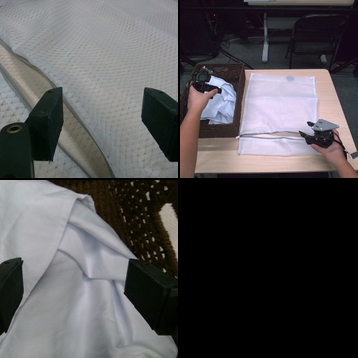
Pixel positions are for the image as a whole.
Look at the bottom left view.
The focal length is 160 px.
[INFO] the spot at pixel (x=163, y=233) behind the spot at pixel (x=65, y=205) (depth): 27 mm
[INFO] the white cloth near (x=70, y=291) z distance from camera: 172 mm
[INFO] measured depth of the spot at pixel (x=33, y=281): 143 mm
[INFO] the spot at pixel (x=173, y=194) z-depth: 160 mm
